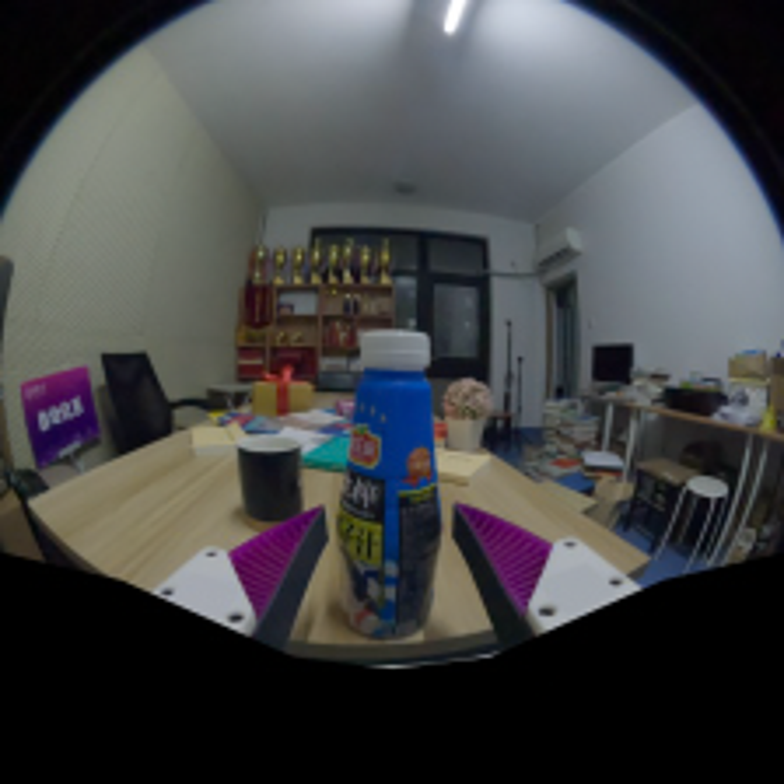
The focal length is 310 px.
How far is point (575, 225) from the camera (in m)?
2.667
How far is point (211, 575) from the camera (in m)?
0.072
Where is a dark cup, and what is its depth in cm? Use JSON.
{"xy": [271, 474], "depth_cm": 30.6}
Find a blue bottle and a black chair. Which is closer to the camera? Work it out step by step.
Blue bottle: at (390, 491), depth: about 15.2 cm
Black chair: at (141, 393), depth: about 130.7 cm
Depths: 15.2 < 130.7
Closer: blue bottle
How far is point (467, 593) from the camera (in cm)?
22.0
